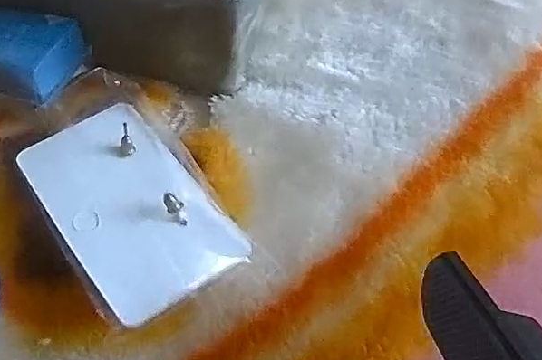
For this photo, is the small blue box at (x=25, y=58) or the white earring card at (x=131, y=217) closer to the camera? The white earring card.
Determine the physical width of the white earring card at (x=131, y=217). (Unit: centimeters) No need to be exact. Approximately 4 centimeters.
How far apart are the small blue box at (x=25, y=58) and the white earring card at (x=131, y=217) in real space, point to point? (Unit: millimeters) Approximately 62 millimeters.
